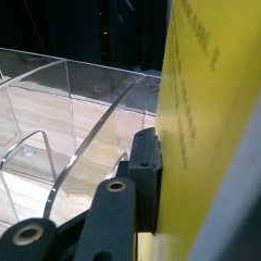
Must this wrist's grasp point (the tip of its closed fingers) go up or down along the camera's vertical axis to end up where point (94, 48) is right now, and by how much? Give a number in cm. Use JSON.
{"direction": "up", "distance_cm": 50.4}

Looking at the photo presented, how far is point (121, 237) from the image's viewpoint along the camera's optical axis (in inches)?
2.44

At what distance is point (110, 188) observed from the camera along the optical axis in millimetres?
82

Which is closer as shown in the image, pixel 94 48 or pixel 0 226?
pixel 0 226

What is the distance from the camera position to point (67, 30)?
1.369 meters

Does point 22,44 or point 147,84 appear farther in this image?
point 22,44

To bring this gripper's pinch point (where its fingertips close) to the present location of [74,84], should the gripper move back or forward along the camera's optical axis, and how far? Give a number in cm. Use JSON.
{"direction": "forward", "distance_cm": 12.6}

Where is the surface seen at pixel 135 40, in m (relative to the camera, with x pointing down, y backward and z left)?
(-0.682, -1.800, -0.042)

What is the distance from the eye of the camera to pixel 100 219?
0.068 meters

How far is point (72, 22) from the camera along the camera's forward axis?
1.354 meters

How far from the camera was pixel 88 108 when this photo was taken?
0.253m

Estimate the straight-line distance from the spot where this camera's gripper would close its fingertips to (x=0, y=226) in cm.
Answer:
19.5

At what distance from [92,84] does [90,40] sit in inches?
51.73

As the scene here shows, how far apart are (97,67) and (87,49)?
1.331 meters

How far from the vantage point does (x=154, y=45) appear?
1981 mm

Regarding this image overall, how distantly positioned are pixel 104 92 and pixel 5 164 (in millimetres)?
151

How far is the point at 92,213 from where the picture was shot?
7.0 cm

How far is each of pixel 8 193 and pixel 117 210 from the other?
222 millimetres

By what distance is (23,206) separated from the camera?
242 mm

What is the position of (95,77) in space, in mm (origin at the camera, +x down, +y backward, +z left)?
(-49, -226, 32)

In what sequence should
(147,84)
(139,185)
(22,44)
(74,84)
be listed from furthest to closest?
(22,44) > (74,84) > (147,84) > (139,185)

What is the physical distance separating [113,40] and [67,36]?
0.271m

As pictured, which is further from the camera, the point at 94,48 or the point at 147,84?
the point at 94,48

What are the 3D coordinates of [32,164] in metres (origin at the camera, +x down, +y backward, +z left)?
(0.040, -0.288, 0.113)

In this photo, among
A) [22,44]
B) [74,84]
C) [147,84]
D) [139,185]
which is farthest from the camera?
[22,44]

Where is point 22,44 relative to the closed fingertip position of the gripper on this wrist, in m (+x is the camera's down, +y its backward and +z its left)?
(-0.474, -1.234, 0.600)
